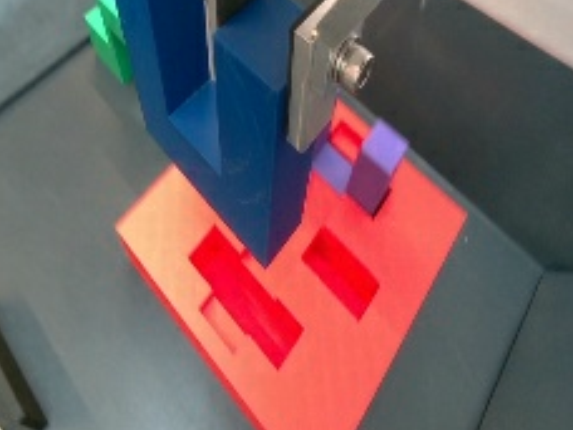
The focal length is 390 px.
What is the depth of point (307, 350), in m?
0.312
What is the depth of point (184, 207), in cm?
36.0
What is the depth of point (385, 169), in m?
0.318
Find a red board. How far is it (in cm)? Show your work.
Position in the image: (305, 343)
Edge pixels: (205, 359), (434, 187)
Size in pixels = √((434 - 205)² + (359 - 187)²) = 286 px
Actual size ≈ 24.3 cm
Depth = focal length × actual size / size in pixels = 390 × 24.3 / 286 = 33.1 cm
